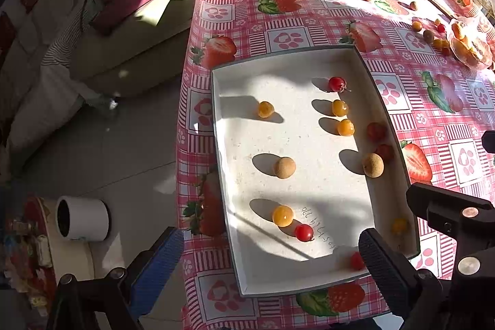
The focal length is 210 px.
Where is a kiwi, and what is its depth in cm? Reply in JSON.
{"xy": [285, 166], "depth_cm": 23.1}
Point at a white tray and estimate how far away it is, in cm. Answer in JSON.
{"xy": [325, 194], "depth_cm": 24.0}
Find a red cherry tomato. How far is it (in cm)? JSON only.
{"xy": [303, 231], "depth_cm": 21.9}
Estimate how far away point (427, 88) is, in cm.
25.8
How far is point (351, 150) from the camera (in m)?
0.249
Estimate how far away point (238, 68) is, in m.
0.271
